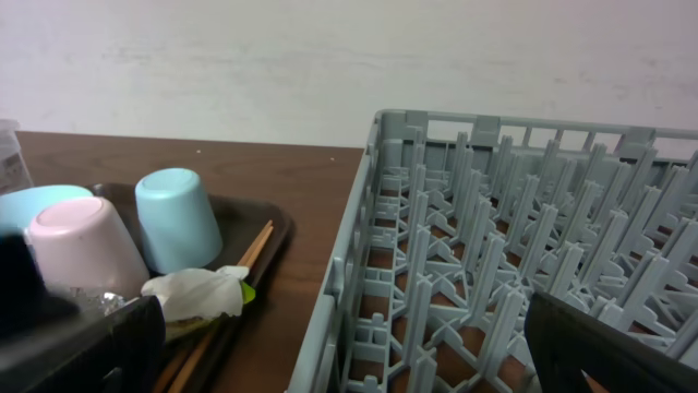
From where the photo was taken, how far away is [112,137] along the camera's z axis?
635 mm

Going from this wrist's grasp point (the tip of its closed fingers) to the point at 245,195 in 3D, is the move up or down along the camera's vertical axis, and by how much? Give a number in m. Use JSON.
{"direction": "up", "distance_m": 0.034}

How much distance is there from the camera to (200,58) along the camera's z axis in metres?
0.559

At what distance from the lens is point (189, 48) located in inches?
21.78

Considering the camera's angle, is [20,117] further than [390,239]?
Yes

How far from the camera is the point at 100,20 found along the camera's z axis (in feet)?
1.785

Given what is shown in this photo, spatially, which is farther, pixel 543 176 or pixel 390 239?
pixel 543 176

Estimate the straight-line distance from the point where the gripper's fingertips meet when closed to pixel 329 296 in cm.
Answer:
10.0

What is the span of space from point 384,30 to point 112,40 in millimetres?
430

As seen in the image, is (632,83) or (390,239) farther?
(632,83)

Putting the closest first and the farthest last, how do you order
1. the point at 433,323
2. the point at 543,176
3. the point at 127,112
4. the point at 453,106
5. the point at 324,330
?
1. the point at 324,330
2. the point at 433,323
3. the point at 543,176
4. the point at 453,106
5. the point at 127,112

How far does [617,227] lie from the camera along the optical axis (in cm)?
30.6

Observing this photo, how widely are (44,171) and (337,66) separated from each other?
46.5 centimetres

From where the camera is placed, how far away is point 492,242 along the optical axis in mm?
258

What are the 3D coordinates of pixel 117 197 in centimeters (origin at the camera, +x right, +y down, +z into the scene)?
(-29.1, 0.3, 44.7)

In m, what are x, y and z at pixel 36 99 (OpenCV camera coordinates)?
(-0.546, -0.168, 0.619)

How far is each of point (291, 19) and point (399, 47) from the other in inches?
6.50

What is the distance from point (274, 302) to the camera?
316mm

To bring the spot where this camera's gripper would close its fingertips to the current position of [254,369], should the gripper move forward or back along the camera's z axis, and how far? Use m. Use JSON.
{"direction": "forward", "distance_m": 0.166}

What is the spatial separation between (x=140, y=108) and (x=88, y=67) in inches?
3.84

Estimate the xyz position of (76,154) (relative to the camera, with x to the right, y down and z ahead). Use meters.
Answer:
(-0.438, -0.066, 0.570)

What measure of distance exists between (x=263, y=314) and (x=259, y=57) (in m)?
0.407

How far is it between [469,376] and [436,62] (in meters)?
0.435

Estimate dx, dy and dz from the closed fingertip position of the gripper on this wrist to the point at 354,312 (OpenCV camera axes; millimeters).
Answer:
(7, 56, 180)

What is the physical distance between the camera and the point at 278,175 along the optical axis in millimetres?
523

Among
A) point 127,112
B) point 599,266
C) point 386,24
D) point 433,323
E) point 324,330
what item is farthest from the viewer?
point 127,112

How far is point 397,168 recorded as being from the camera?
0.496 meters
